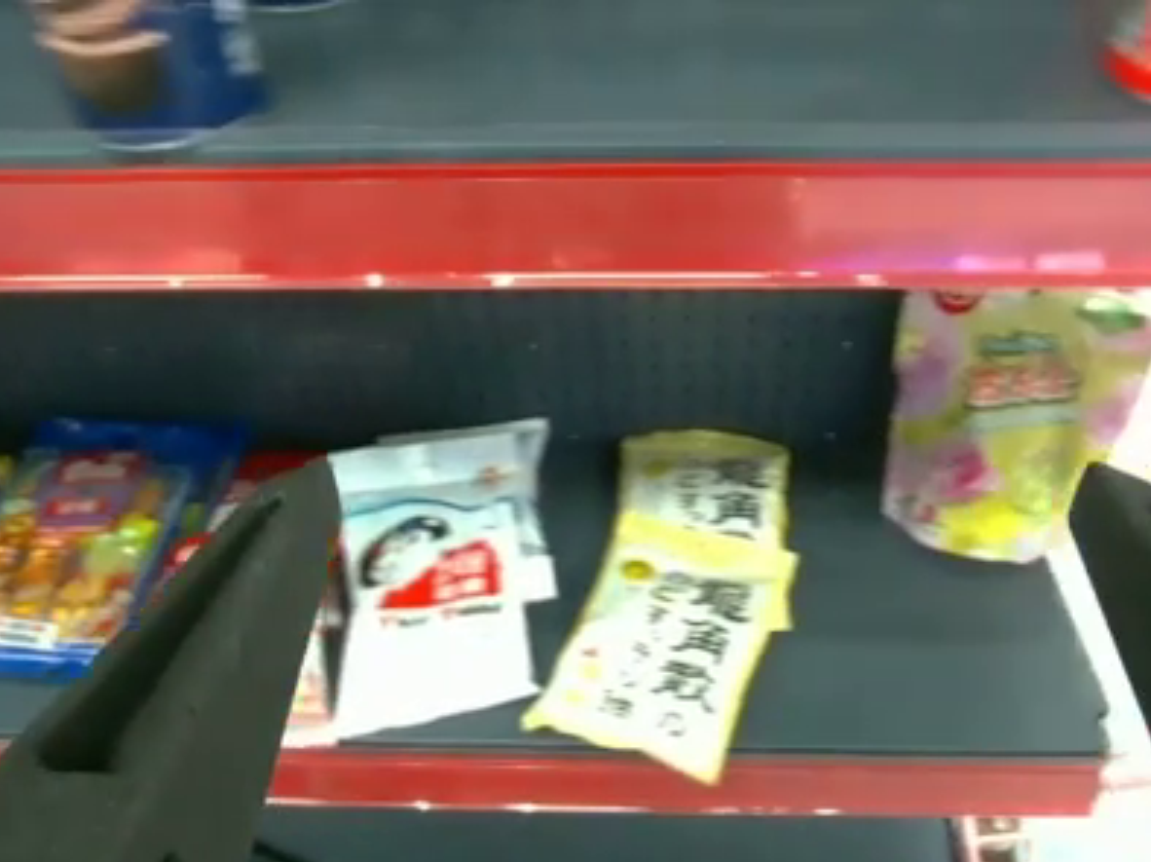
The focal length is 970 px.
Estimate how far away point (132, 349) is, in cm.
77.3
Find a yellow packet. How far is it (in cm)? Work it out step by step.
Position in the image: (685, 603)
Opposite edges: (585, 611), (748, 676)
Apparent size = √((748 - 585)² + (676 - 611)²) = 175 px
True size ≈ 12.1 cm
Depth = focal length · true size / apparent size = 970 · 12.1 / 175 = 67.1 cm
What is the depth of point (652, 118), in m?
0.322
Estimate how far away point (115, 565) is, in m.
0.711
